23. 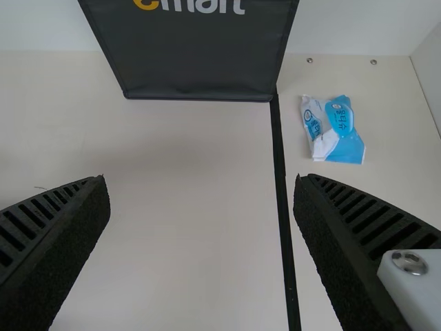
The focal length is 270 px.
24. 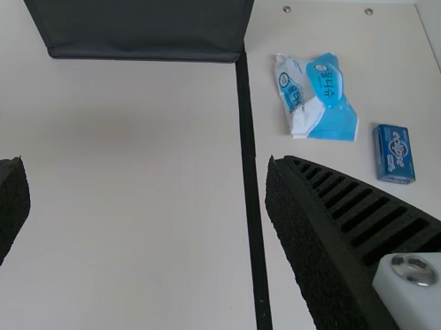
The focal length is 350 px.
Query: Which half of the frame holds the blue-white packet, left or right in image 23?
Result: right
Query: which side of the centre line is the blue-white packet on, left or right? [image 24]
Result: right
